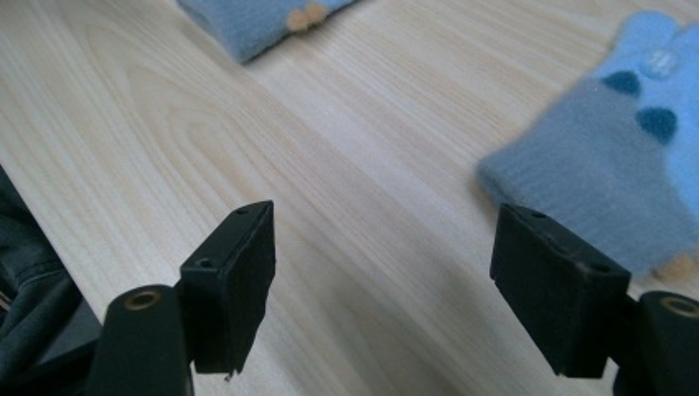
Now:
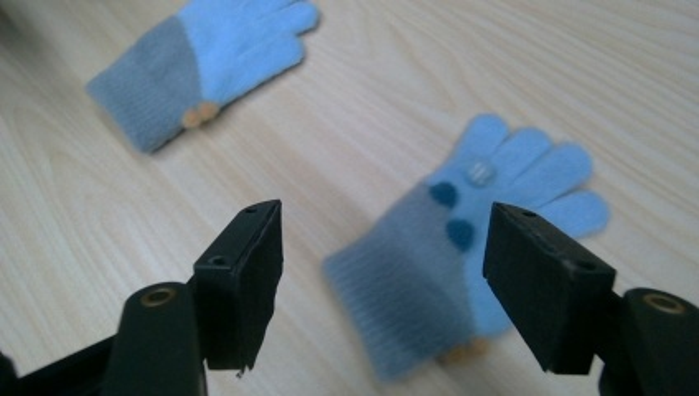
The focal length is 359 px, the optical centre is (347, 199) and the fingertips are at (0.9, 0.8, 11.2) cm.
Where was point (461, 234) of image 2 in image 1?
[662, 121]
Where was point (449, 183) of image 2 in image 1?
[629, 72]
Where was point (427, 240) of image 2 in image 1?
[609, 135]
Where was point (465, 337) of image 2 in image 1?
[686, 244]
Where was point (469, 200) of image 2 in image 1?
[654, 91]
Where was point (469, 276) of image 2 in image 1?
[673, 173]
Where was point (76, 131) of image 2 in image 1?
[156, 45]
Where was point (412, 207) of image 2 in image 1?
[580, 102]
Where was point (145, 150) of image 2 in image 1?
[243, 57]
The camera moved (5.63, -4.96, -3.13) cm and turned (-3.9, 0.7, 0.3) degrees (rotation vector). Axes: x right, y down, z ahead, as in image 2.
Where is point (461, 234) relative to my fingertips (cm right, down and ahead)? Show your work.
Same point in image 1: (662, 121)
Lens distortion: small
Without the rotation = (662, 121) rotated by (3.9, -0.7, -0.3) degrees = (659, 94)
Disparity in x = 659 - 461 = 198 px
Pixels from centre = 659 - 347 = 312 px
Depth = (focal length * move right - pixels from centre * move ahead) / disparity = (359 * 5.63 - 312 * (-3.13)) / 198 = (2021.17 - (-976.56)) / 198 = 2997.73 / 198 = 15.1 cm
Right of the camera = (x - centre x) * depth / focal length = (461 - 347) * 15.1 / 359 = 4.8 cm
Down from the camera = (y - centre y) * depth / focal length = (234 - 199) * 15.1 / 359 = 1.5 cm
From the fingertips = (right, down, depth) - fingertips = (4.8, 1.5, 15.1) - (0.9, 0.8, 11.2) = (3.9, 0.7, 3.9) cm
Between the fingers? no
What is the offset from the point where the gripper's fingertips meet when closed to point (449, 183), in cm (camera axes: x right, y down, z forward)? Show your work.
Same point in image 1: (629, 72)
Lens distortion: small
Without the rotation = (629, 72) rotated by (3.9, -0.7, -0.3) degrees = (629, 44)
Disparity in x = 629 - 449 = 180 px
Pixels from centre = 629 - 347 = 282 px
Depth = (focal length * move right - pixels from centre * move ahead) / disparity = (359 * 5.63 - 282 * (-3.13)) / 180 = (2021.17 - (-882.66)) / 180 = 2903.83 / 180 = 16.1 cm
Right of the camera = (x - centre x) * depth / focal length = (449 - 347) * 16.1 / 359 = 4.6 cm
Down from the camera = (y - centre y) * depth / focal length = (183 - 199) * 16.1 / 359 = -0.7 cm
From the fingertips = (right, down, depth) - fingertips = (4.6, -0.7, 16.1) - (0.9, 0.8, 11.2) = (3.7, -1.5, 4.9) cm
Between the fingers? no
